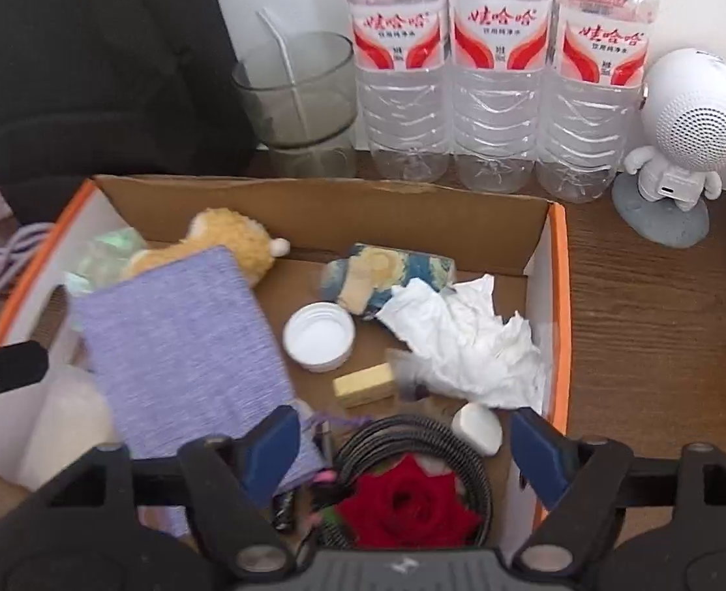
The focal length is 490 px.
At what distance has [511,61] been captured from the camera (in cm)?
24.9

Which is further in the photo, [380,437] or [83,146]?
[83,146]

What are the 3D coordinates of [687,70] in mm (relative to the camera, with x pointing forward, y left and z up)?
(221, -191, 138)

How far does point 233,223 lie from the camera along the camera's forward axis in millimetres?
291

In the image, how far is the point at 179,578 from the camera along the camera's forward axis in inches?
1.97

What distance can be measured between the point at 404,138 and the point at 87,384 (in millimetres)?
258

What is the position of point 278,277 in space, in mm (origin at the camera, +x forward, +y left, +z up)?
(321, 56, 12)

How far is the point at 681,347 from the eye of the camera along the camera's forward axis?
0.252 metres

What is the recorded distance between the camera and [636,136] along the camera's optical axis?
0.917 ft

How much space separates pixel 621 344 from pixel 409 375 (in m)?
0.134

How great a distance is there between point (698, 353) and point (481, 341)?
0.151m

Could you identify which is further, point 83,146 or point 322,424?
point 83,146

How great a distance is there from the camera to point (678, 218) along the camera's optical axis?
297mm

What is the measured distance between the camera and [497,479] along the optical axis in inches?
8.80

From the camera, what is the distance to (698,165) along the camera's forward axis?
25.2 cm

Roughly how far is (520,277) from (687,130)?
5.67 inches

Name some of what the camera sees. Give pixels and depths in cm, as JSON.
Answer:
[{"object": "red rose", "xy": [406, 510], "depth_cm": 19.6}]

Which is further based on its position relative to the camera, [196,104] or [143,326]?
[196,104]
